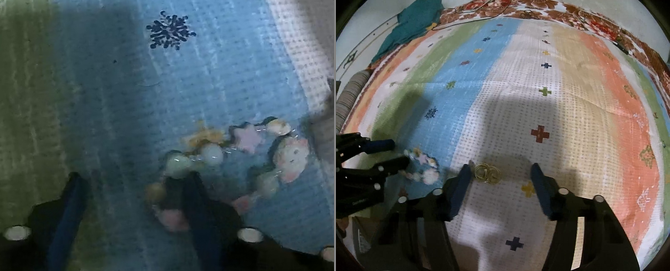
<question>How far is the spot at pixel (100,239) from where the picture was taken?
Options: 111 mm | 63 mm | 20 mm | 35 mm</question>
<answer>111 mm</answer>
<question>Estimate how far from the lens the spot at pixel (322,24) is.
Options: 269 mm | 146 mm</question>
<answer>146 mm</answer>
<question>I need to know if the spot at pixel (222,236) is closer than 100 mm to the camera.
Options: No | Yes</question>
<answer>Yes</answer>
<question>How far off is the spot at pixel (6,188) from whoever took this picture?
Options: 111 mm | 63 mm</question>
<answer>111 mm</answer>
